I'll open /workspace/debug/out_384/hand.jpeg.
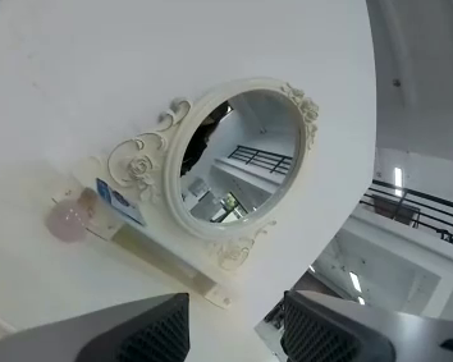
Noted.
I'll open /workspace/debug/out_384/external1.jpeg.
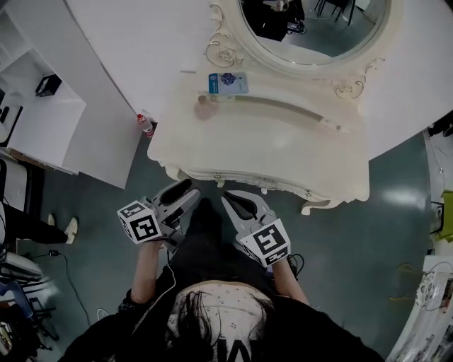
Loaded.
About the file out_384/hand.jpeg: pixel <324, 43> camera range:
73.3 centimeters
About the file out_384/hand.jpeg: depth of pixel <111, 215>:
41.8 centimeters
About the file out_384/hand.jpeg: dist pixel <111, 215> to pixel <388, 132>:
573.0 centimeters
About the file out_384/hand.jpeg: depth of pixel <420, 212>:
235.6 centimeters
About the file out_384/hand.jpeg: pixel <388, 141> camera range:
402.9 centimeters
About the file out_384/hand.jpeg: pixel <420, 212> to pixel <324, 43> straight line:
348.1 centimeters
